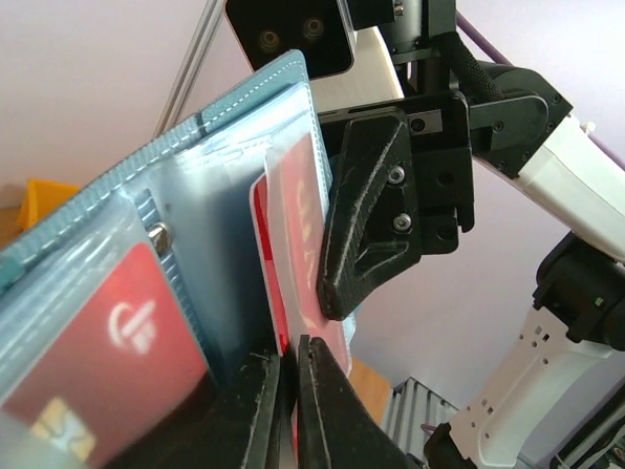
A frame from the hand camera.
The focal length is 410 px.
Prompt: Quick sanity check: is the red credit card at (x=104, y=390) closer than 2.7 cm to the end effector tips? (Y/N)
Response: N.

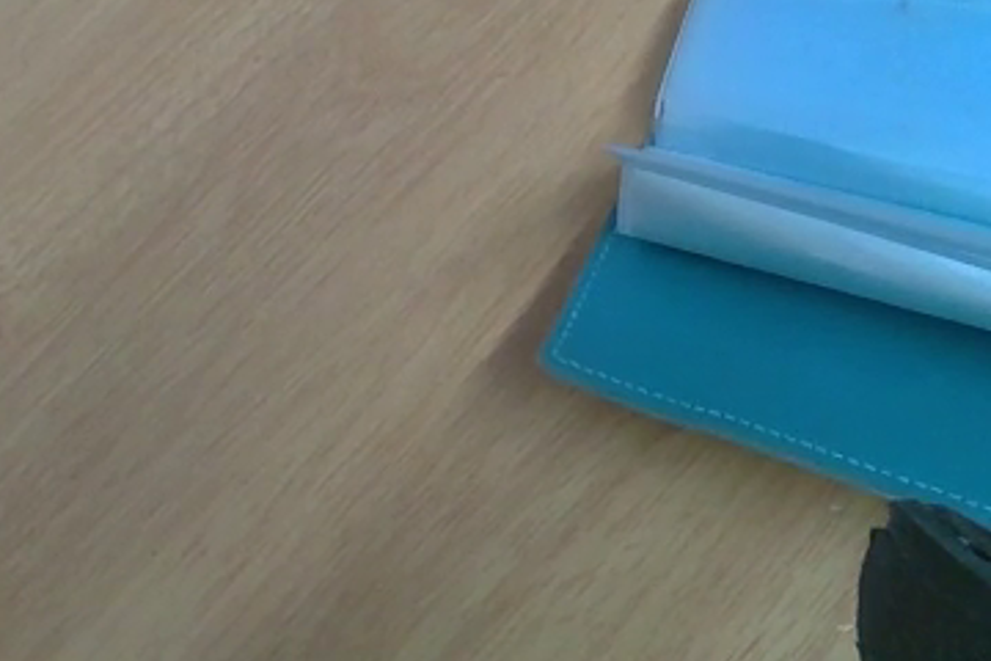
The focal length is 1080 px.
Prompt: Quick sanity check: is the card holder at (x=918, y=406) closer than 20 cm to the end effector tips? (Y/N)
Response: Y.

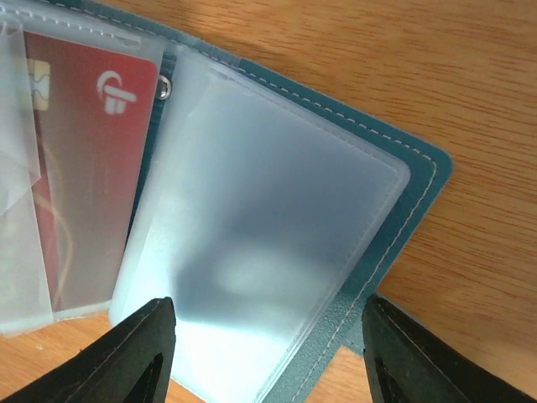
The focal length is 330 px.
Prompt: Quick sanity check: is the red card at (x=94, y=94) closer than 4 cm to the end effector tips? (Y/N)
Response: N.

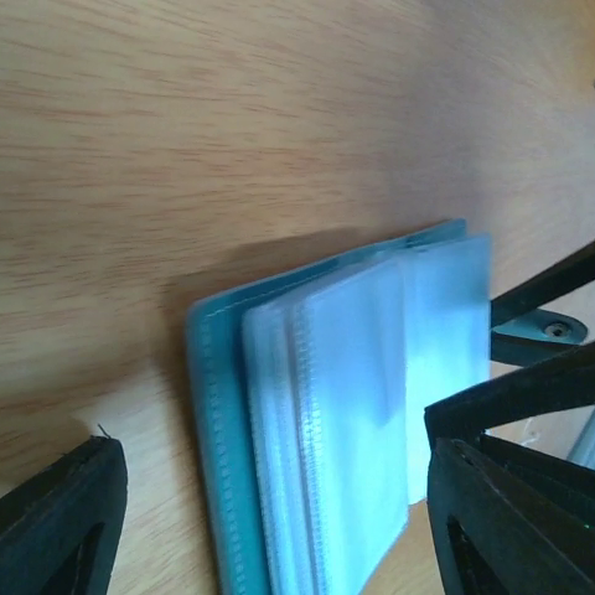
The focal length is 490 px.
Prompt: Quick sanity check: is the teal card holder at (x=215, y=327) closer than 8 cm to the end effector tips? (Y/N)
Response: Y.

